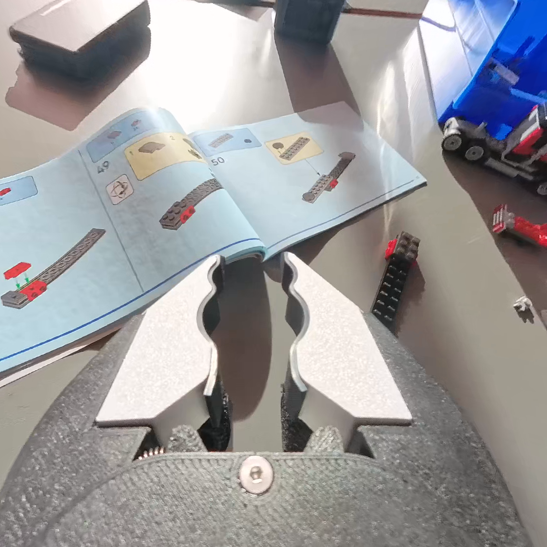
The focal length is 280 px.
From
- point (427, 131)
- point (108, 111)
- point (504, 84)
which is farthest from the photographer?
point (504, 84)

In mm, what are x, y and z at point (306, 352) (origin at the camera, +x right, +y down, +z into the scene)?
(9, 23, 79)

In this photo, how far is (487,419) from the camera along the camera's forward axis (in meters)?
0.18

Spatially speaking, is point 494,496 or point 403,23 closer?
point 494,496

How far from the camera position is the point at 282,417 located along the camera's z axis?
0.15m

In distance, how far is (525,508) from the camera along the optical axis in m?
0.16

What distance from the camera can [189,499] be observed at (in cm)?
4.4

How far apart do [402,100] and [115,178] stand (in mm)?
337

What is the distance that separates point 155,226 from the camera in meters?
0.16

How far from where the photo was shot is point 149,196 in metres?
0.17

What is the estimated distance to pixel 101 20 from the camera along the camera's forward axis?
0.25m

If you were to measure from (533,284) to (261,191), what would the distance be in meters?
0.24

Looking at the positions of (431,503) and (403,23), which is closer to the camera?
(431,503)

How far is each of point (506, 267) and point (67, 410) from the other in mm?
312

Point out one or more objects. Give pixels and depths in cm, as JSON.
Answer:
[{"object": "red sub-assembly", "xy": [526, 230], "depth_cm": 26.3}, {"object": "open instruction booklet", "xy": [153, 214], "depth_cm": 16.5}]

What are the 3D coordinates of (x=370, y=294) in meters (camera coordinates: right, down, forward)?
(0.068, 0.016, 0.203)

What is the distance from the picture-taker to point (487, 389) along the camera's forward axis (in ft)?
0.62

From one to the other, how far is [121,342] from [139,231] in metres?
0.10
